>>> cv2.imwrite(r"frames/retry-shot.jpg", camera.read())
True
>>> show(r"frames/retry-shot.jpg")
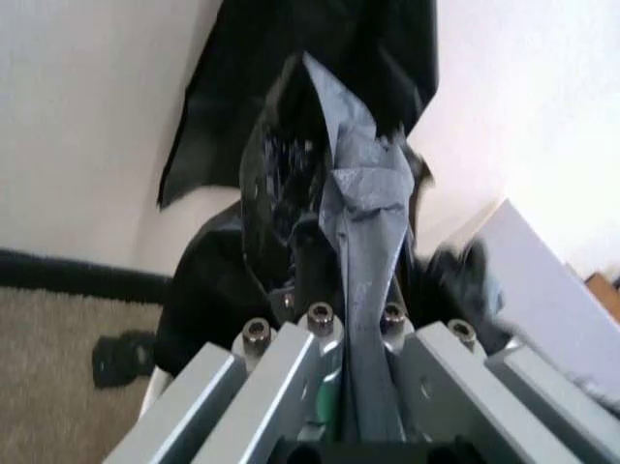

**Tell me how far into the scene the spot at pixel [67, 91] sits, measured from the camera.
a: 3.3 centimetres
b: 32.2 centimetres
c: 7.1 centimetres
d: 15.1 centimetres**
b

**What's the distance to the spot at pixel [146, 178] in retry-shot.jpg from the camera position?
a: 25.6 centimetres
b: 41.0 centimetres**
b

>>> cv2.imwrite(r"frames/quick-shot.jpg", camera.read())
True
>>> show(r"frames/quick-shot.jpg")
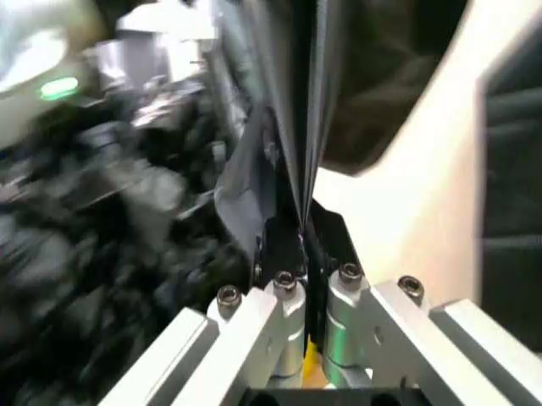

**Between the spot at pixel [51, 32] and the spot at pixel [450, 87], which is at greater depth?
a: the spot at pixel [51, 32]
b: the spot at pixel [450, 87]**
b

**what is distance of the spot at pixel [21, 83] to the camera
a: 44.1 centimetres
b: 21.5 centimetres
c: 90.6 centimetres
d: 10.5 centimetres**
b

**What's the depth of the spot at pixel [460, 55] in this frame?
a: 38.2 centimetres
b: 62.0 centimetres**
a

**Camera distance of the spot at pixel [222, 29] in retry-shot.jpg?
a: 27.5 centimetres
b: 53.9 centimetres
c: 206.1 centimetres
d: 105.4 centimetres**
a

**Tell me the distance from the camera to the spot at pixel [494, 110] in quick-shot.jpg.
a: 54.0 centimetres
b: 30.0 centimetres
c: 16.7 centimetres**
b

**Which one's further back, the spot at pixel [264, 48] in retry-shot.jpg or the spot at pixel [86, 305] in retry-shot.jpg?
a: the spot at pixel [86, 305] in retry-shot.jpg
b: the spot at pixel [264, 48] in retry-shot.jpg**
a

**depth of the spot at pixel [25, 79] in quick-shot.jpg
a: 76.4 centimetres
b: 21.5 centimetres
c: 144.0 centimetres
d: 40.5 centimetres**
b

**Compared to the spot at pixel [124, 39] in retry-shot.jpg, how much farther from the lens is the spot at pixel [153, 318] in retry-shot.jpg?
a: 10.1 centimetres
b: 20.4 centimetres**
b

